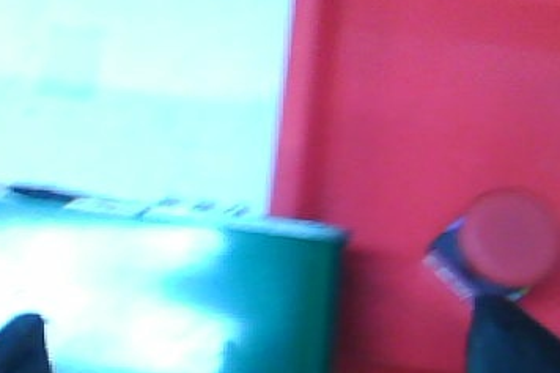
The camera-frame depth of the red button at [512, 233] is 290 millimetres.
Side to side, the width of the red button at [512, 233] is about 36 millimetres.
